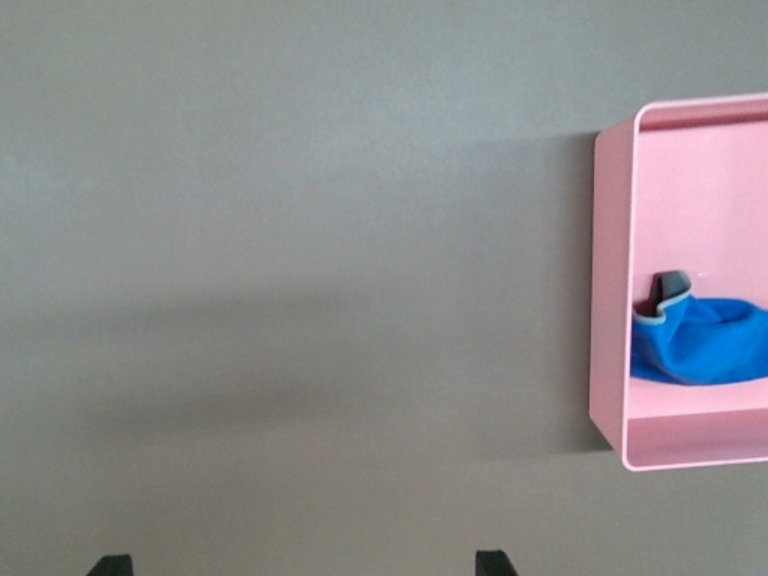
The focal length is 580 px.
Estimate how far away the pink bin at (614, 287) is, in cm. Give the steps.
Physical size ≈ 32.4 cm
Edges: (704, 99), (704, 465)
Size in the image = 465 - 99 = 366 px
Distance from the camera = focal length · physical size / size in the image = 580 · 32.4 / 366 = 51.3 cm
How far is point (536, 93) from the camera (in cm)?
55.0
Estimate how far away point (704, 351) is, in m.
0.55
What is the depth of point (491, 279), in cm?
59.5
